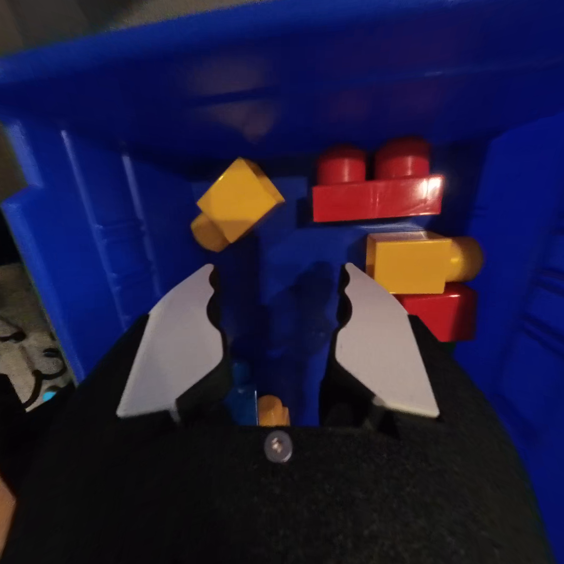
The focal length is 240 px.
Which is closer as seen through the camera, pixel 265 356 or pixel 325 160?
pixel 325 160

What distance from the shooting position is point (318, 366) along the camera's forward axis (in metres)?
0.206

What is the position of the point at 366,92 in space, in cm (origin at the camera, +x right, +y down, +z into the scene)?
(2.7, -6.0, 7.5)

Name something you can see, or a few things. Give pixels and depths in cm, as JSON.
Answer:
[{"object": "yellow one-stud block", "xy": [412, 262], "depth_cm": 12.9}, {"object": "red two-stud block", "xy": [377, 189], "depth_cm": 12.0}, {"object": "blue bin", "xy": [91, 244], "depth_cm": 10.6}, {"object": "small blue block", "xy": [241, 397], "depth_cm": 18.5}, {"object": "yellow stud", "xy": [273, 410], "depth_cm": 21.0}]

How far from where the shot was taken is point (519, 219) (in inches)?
4.52

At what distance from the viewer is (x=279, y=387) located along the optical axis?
0.222 meters

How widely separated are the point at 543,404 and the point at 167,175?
228mm

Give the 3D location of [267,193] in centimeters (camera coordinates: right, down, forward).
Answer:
(-0.8, -5.0, 13.3)

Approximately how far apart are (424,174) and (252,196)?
0.091 m

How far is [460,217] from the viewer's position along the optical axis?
0.481ft

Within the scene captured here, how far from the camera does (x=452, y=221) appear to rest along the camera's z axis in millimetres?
148

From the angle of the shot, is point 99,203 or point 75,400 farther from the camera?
point 99,203

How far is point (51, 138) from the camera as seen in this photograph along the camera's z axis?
89mm

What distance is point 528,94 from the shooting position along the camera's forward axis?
3.13 inches

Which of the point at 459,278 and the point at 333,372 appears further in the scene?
the point at 459,278

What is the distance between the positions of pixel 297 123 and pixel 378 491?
11.7 cm

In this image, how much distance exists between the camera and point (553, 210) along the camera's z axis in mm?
100

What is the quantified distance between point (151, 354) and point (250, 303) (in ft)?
0.400
